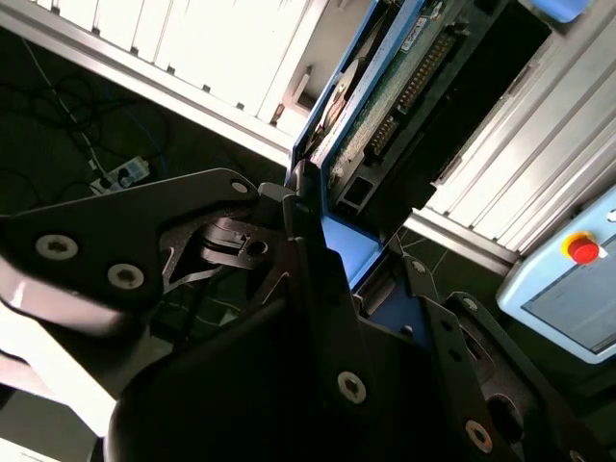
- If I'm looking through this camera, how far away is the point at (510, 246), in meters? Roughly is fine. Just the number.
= 0.50
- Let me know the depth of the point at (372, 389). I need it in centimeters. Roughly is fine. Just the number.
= 7
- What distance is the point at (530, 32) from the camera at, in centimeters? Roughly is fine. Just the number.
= 10
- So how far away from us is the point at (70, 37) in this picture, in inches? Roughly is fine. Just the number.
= 15
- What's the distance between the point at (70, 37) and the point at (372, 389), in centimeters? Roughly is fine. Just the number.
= 46
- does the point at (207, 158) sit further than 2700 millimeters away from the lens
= no
